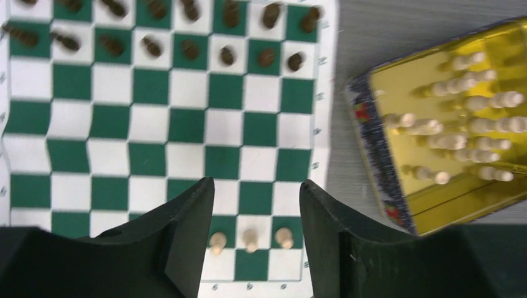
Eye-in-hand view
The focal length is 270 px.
Q1. Is the board near column 128, row 124 less than 42cm from the gripper's fingertips? (yes/no)
A1. Yes.

